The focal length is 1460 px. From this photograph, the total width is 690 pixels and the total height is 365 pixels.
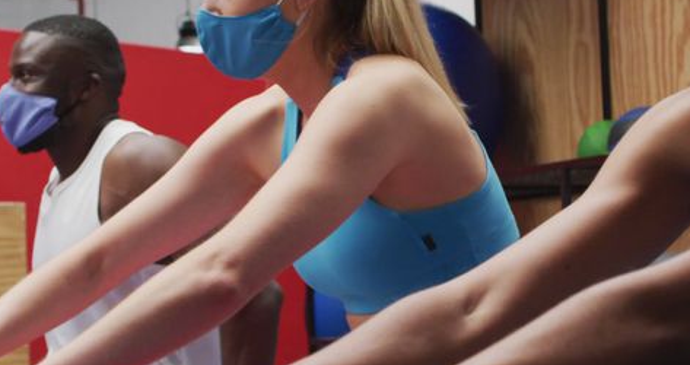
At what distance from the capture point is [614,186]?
48.4 inches

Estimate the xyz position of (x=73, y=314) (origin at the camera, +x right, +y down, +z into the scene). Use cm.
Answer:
(-37, 18, 199)

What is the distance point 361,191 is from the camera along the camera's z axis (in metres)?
1.67

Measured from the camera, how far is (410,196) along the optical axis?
1871 mm

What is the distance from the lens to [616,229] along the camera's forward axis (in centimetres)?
121

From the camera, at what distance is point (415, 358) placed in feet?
3.47

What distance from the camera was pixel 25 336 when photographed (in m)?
1.91

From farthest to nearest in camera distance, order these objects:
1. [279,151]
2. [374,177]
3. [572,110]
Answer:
1. [572,110]
2. [279,151]
3. [374,177]

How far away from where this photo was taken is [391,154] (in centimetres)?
175

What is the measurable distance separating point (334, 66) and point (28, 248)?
3.40 metres

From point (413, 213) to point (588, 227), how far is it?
69 centimetres

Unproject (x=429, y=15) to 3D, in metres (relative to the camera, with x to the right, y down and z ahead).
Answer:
(0.28, -0.55, 4.79)

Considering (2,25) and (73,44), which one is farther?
(2,25)

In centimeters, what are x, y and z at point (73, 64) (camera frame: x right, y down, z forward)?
(-53, -23, 288)

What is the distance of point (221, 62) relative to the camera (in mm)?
1990

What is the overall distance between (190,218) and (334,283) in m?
0.24

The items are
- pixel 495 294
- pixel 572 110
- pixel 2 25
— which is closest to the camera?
pixel 495 294

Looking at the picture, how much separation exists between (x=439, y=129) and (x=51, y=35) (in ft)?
4.30

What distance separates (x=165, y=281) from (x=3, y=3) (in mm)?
14269

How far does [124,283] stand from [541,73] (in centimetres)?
275

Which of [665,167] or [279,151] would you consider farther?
[279,151]

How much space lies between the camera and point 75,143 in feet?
9.49
